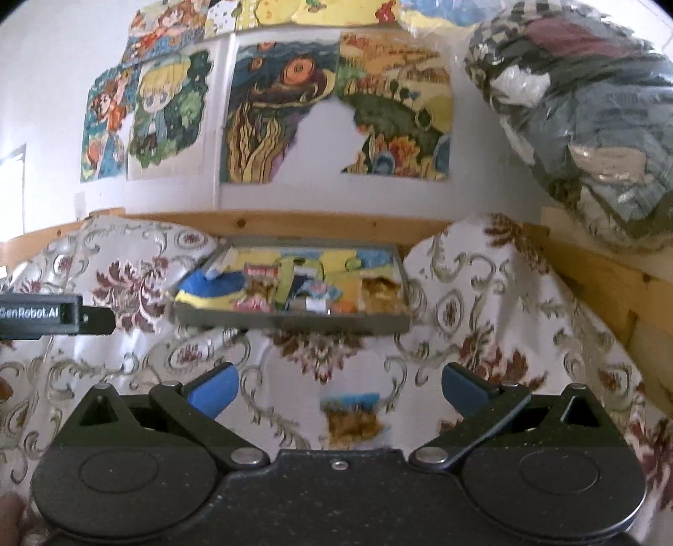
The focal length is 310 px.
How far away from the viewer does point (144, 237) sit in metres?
0.526

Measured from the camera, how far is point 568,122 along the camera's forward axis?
30.2 centimetres

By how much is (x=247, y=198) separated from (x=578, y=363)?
706mm

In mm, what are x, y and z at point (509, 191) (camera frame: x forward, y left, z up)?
(638, -398, 232)

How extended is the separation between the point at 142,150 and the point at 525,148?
2.972 feet

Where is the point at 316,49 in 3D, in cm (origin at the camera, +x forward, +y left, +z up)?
(57.9, 5.6, 56.4)

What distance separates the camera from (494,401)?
2.99 inches

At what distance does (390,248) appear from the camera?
0.623 metres

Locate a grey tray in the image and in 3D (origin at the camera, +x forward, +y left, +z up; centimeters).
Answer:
[291, 322], at (42.5, 6.7, -4.5)

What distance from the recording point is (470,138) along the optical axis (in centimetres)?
61.3

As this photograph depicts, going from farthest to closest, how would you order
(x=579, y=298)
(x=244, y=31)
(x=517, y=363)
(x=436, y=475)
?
(x=244, y=31), (x=579, y=298), (x=517, y=363), (x=436, y=475)

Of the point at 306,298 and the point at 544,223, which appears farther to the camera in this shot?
the point at 544,223

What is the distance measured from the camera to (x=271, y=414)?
13.54 inches

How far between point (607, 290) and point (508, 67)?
1.214ft

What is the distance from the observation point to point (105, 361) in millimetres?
350

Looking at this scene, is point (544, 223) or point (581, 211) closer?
point (581, 211)

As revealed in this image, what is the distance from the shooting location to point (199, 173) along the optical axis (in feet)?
2.252

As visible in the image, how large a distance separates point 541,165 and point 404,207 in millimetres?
326
